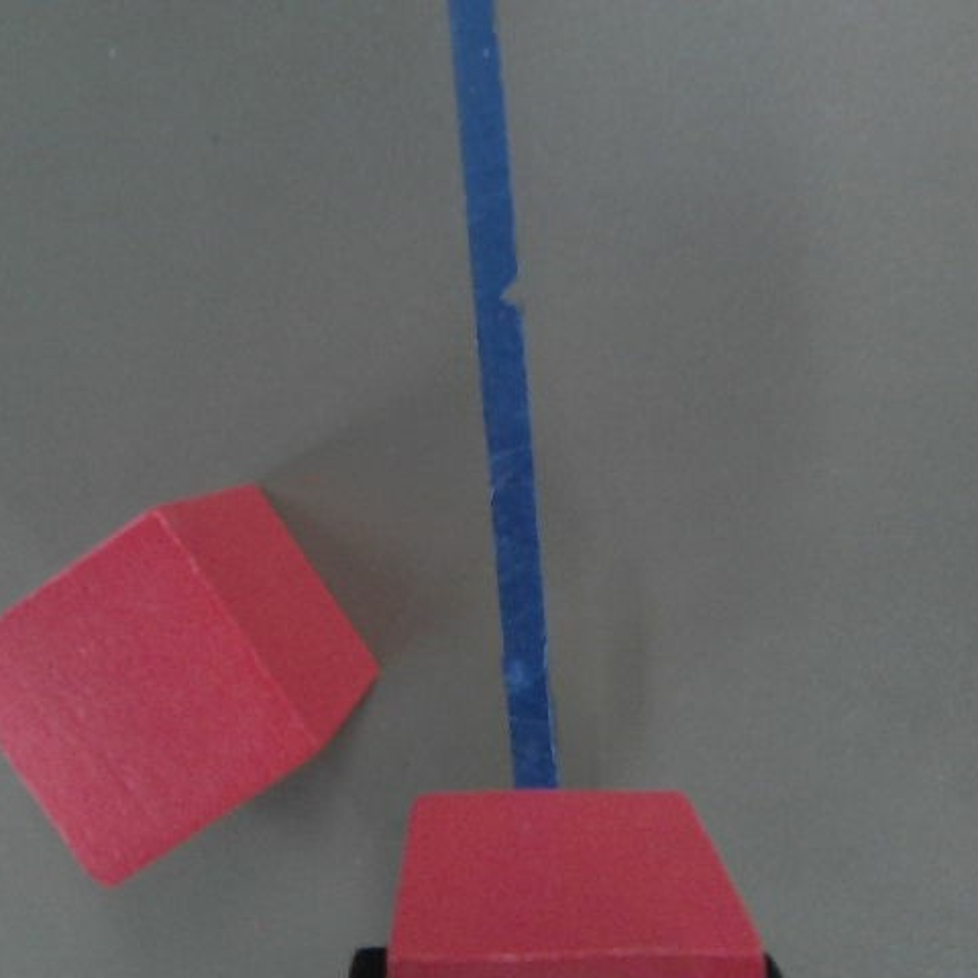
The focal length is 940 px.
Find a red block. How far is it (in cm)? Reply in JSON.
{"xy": [186, 663], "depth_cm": 14.6}
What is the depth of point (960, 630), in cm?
18.9
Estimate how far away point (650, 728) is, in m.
0.20
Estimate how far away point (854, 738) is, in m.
0.19
